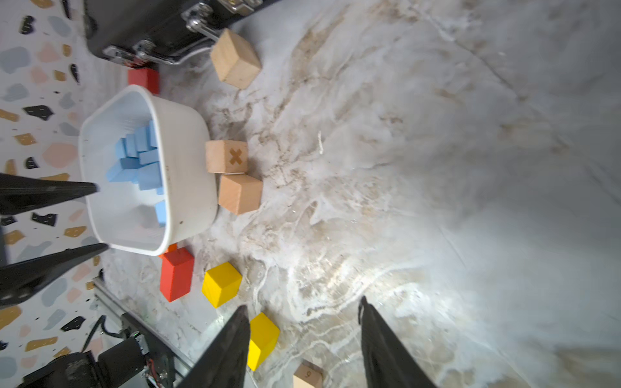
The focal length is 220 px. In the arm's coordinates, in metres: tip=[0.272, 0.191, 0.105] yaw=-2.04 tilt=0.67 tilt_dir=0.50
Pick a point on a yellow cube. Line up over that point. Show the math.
Yellow cube: at (223, 278)
Going straight down, the gripper lands at: (371, 251)
Gap right in the image ≈ -0.158 m
Gap up in the image ≈ -0.054 m
Image right, in the arm's axes = (cos(yaw), sin(yaw)) = (cos(-2.04), sin(-2.04)) = (-0.452, -0.892)
Image up, in the arm's axes = (-sin(yaw), cos(yaw)) = (0.892, -0.452)
Move = gap right × image right + gap up × image up = -0.158 × (-0.452, -0.892) + (-0.054) × (0.892, -0.452) = (0.023, 0.165) m
Goal = tip + move = (0.272, 0.191) + (0.023, 0.165) = (0.295, 0.356) m
Length of the move = √(0.023² + 0.165²) = 0.167 m
Lined up before the move (within 0.02 m)? 0.167 ≥ 0.02, so no
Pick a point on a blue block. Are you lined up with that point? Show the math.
Blue block: at (149, 177)
Going straight down, the gripper lands at: (371, 251)
Gap right in the image ≈ -0.276 m
Gap up in the image ≈ 0.049 m
Image right, in the arm's axes = (cos(yaw), sin(yaw)) = (cos(-2.04), sin(-2.04)) = (-0.452, -0.892)
Image up, in the arm's axes = (-sin(yaw), cos(yaw)) = (0.892, -0.452)
Move = gap right × image right + gap up × image up = -0.276 × (-0.452, -0.892) + 0.049 × (0.892, -0.452) = (0.168, 0.224) m
Goal = tip + move = (0.272, 0.191) + (0.168, 0.224) = (0.440, 0.415) m
Length of the move = √(0.168² + 0.224²) = 0.280 m
Lined up (within 0.02 m)? 0.280 ≥ 0.02, so no
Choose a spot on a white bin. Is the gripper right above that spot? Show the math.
White bin: at (121, 212)
Going straight down, the gripper lands at: (371, 251)
Gap right in the image ≈ -0.405 m
Gap up in the image ≈ -0.009 m, ignoring height (the point only appears above the landing spot because of the viewpoint)
Image right, in the arm's axes = (cos(yaw), sin(yaw)) = (cos(-2.04), sin(-2.04)) = (-0.452, -0.892)
Image up, in the arm's axes = (-sin(yaw), cos(yaw)) = (0.892, -0.452)
Move = gap right × image right + gap up × image up = -0.405 × (-0.452, -0.892) + (-0.009) × (0.892, -0.452) = (0.175, 0.365) m
Goal = tip + move = (0.272, 0.191) + (0.175, 0.365) = (0.447, 0.556) m
Length of the move = √(0.175² + 0.365²) = 0.405 m
Lined up (within 0.02 m)? 0.405 ≥ 0.02, so no
